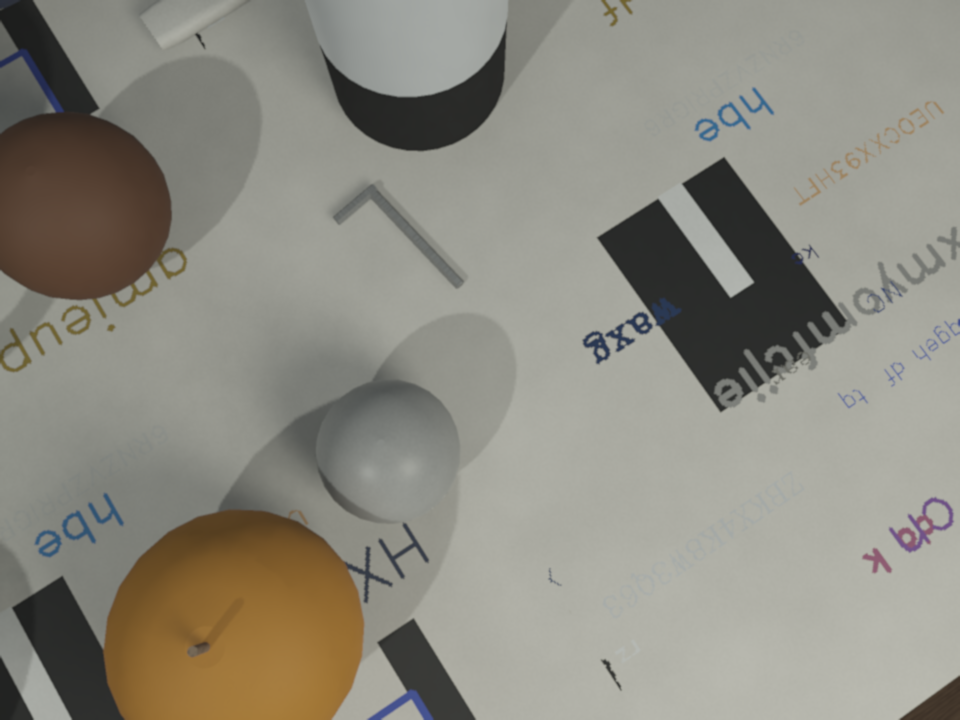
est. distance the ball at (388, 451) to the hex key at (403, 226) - 88 mm.
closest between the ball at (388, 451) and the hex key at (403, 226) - The ball.
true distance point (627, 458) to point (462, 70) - 130 mm.
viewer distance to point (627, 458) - 301 mm.
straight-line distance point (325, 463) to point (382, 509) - 21 mm.
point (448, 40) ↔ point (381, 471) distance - 119 mm.
